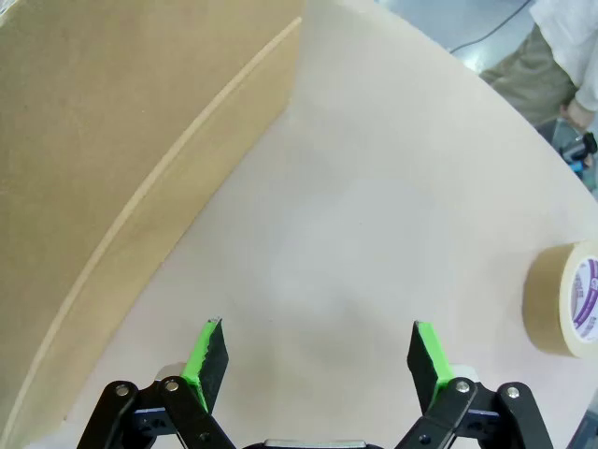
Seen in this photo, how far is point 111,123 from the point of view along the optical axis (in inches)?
3.60

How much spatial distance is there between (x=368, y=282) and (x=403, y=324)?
0.044 meters

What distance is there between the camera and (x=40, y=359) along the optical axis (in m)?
0.126

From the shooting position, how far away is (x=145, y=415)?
0.278ft

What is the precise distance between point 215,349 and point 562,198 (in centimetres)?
37.3

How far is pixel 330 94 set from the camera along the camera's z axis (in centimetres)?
27.7

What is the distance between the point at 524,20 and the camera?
5.087 ft

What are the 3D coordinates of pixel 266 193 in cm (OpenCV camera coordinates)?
(-2.5, -3.0, 25.7)

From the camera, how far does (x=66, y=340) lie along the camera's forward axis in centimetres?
14.7

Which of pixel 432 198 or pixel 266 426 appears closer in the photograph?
pixel 266 426

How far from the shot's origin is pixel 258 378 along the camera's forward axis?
0.769 feet

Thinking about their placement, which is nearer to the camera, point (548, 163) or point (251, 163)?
point (251, 163)

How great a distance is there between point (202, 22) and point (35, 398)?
0.216 meters

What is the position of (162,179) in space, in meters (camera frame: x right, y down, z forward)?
(-0.066, -0.026, 0.152)

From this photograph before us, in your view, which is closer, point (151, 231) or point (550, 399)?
point (151, 231)

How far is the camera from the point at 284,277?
0.249 meters

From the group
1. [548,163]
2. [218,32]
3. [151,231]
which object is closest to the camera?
[218,32]

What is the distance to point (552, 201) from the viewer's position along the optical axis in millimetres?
288

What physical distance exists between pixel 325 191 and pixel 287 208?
0.108ft

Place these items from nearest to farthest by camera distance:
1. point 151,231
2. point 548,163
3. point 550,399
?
1. point 151,231
2. point 550,399
3. point 548,163

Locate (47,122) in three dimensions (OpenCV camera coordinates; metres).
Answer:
(-0.064, -0.028, 0.065)

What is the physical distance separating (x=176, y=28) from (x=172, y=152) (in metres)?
0.067

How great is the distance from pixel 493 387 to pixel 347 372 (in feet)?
0.480
